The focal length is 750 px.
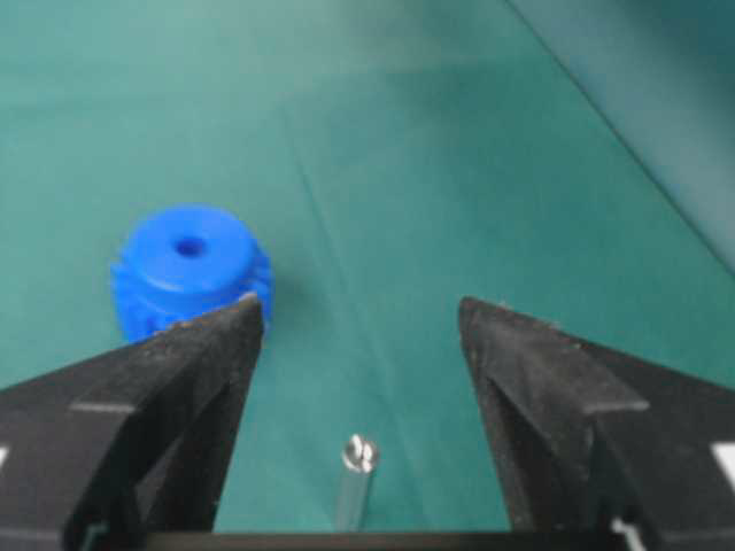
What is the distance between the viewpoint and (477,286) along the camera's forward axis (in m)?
0.362

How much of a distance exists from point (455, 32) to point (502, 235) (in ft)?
0.694

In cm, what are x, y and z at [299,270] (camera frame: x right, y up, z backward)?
(-3.0, 0.8, -35.8)

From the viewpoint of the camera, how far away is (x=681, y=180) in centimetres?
41.8

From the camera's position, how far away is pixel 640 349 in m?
0.344

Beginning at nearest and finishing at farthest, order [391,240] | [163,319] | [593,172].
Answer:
[163,319]
[391,240]
[593,172]

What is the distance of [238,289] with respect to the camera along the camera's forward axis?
0.298m

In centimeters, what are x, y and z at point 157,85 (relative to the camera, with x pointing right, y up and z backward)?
(-12.4, 12.2, -45.2)

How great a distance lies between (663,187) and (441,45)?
7.27 inches

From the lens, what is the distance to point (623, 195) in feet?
1.388

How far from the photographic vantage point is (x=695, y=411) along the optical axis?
8.7cm

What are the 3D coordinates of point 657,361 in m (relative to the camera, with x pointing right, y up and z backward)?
(0.135, -0.034, -0.341)

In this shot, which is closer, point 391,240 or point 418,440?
point 418,440

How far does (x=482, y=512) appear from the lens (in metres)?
0.282

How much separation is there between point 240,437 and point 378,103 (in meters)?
0.248

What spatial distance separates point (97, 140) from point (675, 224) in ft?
1.054

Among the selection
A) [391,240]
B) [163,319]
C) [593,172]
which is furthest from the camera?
[593,172]

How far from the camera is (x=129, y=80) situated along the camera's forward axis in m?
0.452

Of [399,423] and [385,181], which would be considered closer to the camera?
[399,423]

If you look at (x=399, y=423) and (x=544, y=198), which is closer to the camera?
(x=399, y=423)

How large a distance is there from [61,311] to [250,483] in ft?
0.390

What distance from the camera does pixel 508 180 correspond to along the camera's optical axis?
0.422m

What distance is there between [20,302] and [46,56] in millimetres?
206
